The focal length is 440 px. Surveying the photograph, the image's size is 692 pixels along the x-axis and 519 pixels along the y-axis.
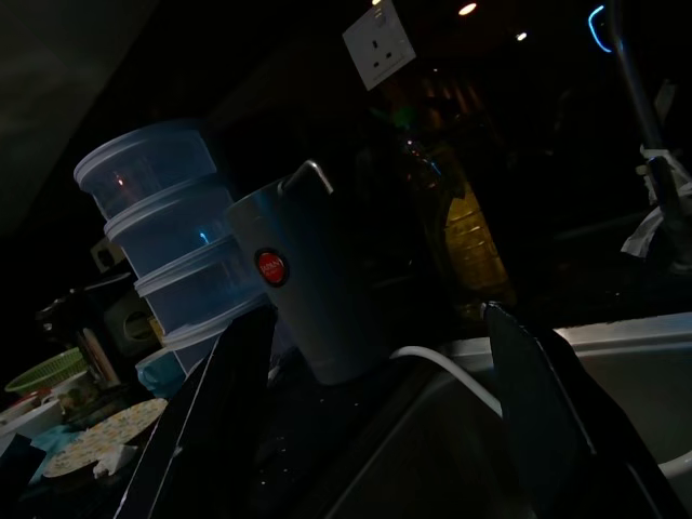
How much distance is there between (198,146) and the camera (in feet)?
2.173

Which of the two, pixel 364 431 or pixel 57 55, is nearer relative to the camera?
pixel 364 431

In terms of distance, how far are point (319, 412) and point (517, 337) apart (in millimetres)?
402

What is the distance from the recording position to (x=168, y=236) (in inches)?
25.47

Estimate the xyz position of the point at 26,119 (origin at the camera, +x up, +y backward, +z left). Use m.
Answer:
(0.279, -0.938, 0.688)

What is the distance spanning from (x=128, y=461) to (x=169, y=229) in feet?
1.040

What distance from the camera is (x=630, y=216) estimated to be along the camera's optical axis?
0.448 metres

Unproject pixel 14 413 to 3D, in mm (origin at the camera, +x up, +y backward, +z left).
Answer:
(-362, -948, 724)

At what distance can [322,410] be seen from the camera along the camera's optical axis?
0.458m

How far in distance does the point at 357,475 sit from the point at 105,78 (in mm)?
885

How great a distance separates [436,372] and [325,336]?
0.131m

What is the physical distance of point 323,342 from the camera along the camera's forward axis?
487 millimetres

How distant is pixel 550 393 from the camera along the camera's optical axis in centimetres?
7.4

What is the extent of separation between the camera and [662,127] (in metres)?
0.364

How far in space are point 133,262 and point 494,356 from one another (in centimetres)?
67.3

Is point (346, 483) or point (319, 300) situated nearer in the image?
point (346, 483)

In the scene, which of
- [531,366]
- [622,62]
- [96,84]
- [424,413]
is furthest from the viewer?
[96,84]

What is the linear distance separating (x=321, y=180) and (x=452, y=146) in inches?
8.65

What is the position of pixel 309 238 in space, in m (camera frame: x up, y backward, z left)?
(0.012, -0.471, 0.038)

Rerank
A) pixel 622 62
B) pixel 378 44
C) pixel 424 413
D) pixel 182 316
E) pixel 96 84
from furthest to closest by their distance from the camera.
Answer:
pixel 96 84 → pixel 182 316 → pixel 378 44 → pixel 424 413 → pixel 622 62

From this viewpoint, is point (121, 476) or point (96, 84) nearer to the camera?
point (121, 476)

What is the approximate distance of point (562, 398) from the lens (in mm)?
71

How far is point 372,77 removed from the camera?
1.849 feet
